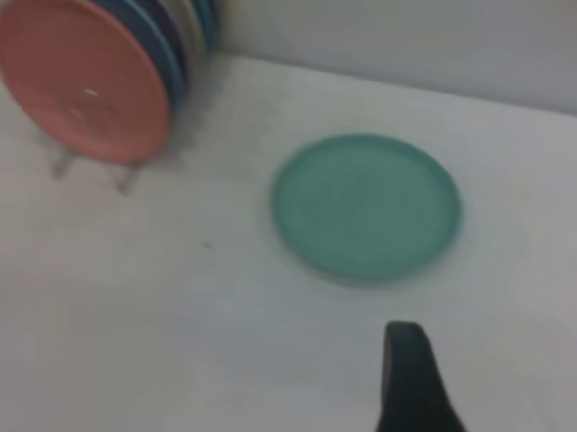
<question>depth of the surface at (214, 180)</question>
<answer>Approx. 65.8cm.</answer>
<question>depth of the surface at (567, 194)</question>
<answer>Approx. 62.2cm.</answer>
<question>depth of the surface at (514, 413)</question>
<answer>Approx. 46.5cm.</answer>
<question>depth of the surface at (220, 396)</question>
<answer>Approx. 48.6cm.</answer>
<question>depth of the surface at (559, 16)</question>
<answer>Approx. 63.8cm.</answer>
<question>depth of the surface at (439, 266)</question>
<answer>Approx. 56.5cm.</answer>
